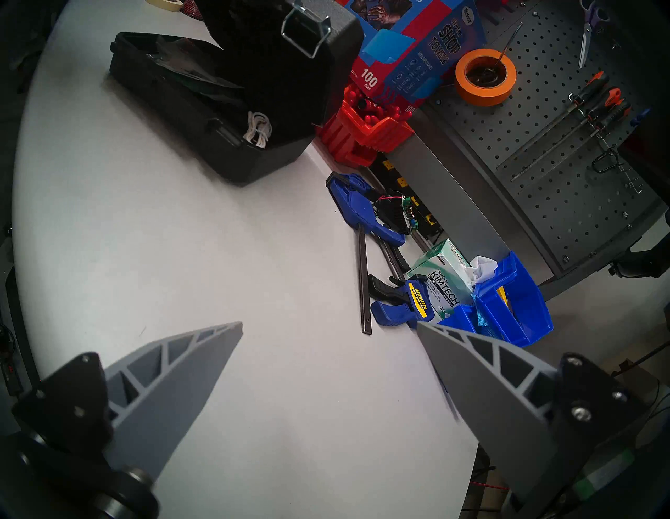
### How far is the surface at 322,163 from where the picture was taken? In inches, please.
20.3in

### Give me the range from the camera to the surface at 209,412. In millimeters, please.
151mm

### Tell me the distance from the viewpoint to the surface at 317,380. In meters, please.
0.219m

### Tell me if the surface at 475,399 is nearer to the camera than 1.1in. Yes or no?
No

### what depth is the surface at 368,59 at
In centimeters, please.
40.0cm

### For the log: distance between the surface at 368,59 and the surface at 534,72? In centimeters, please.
34.1cm

